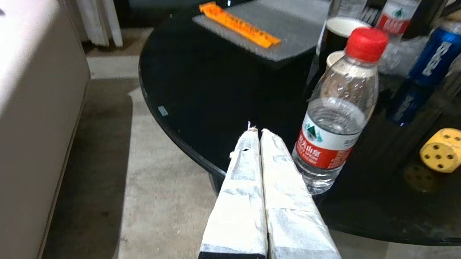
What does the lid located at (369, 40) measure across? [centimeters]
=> About 3.1 cm.
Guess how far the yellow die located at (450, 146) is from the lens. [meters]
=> About 0.383 m.
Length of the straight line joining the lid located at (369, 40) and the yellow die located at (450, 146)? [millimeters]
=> About 265 mm.
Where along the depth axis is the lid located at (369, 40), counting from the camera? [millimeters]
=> About 227 mm.
